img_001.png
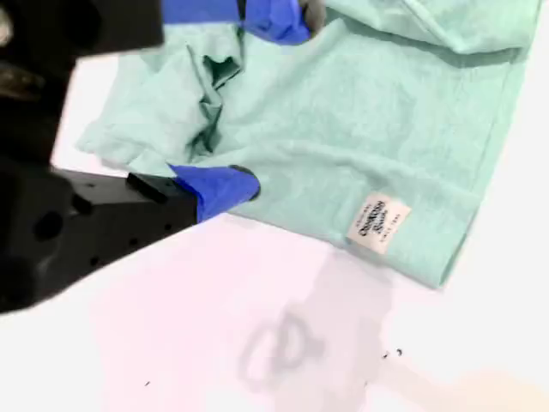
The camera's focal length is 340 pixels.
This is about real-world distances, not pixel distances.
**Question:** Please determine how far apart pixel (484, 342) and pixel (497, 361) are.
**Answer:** 8 mm

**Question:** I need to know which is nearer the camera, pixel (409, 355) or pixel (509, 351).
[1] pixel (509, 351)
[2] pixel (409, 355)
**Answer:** [1] pixel (509, 351)

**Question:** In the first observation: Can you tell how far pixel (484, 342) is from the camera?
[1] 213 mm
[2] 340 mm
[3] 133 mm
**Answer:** [3] 133 mm

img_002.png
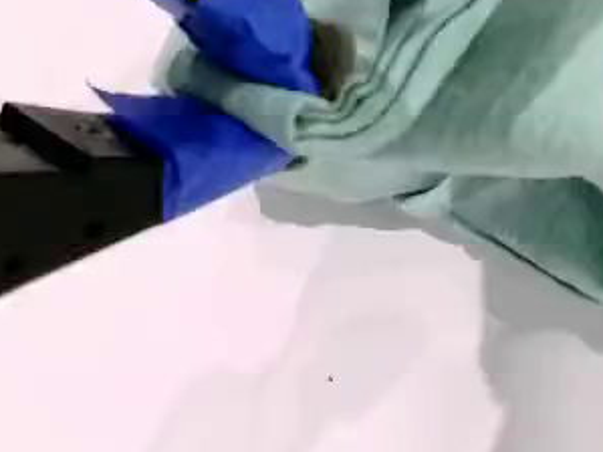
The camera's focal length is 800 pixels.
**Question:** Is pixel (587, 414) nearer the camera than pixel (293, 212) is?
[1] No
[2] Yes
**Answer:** [2] Yes

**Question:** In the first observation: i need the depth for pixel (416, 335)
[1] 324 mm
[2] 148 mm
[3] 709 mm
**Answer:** [2] 148 mm

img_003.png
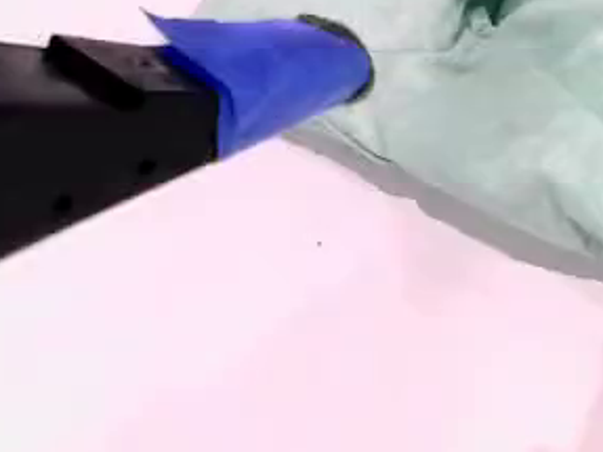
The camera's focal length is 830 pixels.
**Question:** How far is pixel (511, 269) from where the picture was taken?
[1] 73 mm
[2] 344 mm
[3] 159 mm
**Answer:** [3] 159 mm

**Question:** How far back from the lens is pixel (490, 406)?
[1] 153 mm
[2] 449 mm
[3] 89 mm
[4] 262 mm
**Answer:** [1] 153 mm

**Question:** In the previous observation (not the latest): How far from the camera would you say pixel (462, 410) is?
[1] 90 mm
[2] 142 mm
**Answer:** [2] 142 mm

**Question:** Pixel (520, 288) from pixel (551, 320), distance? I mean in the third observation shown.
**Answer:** 10 mm

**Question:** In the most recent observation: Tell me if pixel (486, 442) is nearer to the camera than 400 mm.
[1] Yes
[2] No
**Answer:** [1] Yes

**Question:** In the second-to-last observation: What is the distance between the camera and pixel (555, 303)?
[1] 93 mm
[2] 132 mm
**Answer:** [2] 132 mm

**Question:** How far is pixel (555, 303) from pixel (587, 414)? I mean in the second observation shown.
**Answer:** 19 mm

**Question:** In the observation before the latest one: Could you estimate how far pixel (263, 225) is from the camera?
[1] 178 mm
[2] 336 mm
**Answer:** [1] 178 mm

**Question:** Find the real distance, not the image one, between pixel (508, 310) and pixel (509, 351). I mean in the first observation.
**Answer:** 16 mm

